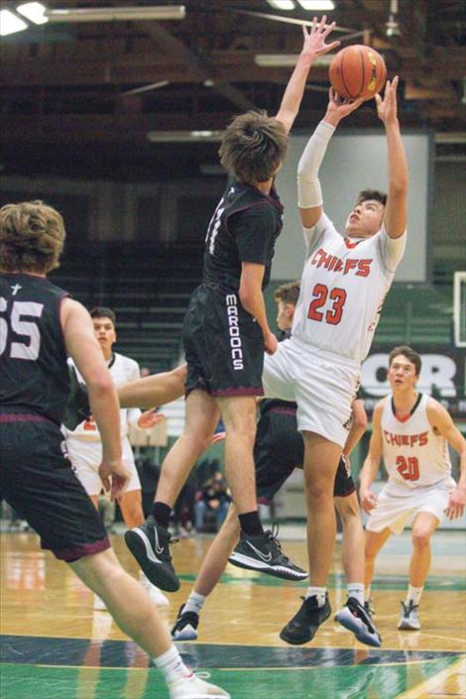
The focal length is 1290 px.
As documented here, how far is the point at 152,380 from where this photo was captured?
21.0 feet

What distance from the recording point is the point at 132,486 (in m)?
10.1

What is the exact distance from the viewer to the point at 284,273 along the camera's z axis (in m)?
18.2

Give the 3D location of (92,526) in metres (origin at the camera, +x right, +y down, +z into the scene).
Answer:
(-0.53, 0.67, 4.85)

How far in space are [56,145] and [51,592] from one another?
15.9m

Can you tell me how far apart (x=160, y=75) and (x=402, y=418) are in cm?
999

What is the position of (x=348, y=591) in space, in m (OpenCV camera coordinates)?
(0.63, 1.31, 6.96)

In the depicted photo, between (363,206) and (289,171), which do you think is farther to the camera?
(289,171)

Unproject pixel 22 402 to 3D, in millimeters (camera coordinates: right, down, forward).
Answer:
(-786, 196, 4793)

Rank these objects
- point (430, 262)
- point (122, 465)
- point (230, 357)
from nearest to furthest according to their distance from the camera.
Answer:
point (122, 465) < point (230, 357) < point (430, 262)

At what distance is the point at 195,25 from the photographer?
17.5 metres

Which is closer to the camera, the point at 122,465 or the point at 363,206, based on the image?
the point at 122,465

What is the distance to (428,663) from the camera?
738 cm

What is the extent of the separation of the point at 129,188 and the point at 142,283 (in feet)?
7.20

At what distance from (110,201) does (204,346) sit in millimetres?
21941

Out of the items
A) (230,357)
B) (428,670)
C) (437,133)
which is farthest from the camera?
(437,133)

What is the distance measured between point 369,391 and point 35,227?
49.3 ft

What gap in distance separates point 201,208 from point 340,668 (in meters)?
20.6

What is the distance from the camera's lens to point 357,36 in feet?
52.1

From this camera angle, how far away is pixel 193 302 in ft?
20.0

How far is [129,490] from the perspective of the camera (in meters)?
10.1

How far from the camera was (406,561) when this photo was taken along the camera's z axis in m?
16.5

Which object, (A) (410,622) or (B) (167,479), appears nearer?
(B) (167,479)
